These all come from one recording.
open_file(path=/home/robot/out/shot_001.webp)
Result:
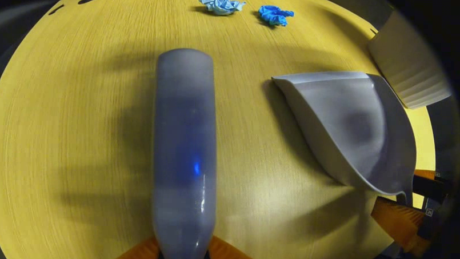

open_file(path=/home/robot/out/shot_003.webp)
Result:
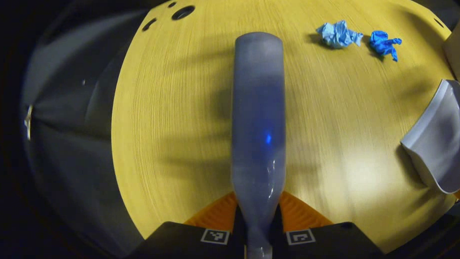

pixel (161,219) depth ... 18.9 cm
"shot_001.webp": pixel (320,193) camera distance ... 16.9 cm
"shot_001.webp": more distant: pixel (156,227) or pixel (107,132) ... pixel (107,132)
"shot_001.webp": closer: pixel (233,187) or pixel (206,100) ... pixel (206,100)
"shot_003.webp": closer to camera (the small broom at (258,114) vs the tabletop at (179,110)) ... the small broom
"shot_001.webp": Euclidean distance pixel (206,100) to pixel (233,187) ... 8.4 cm
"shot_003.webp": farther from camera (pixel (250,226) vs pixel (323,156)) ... pixel (323,156)
